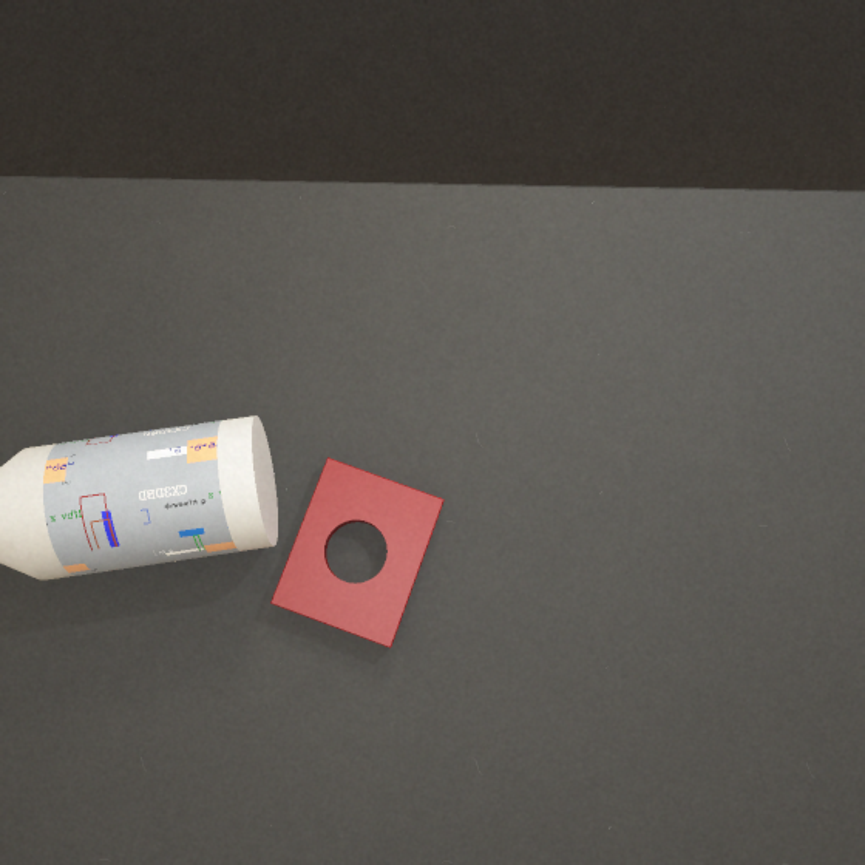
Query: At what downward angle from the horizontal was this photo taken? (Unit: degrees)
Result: About 78°
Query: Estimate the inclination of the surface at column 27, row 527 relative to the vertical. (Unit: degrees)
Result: About 70°
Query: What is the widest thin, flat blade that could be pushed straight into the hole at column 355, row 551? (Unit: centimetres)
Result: About 3.0 cm
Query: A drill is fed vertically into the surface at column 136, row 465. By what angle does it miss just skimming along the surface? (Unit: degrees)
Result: About 71°
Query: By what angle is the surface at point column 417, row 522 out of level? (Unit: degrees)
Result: About 0°
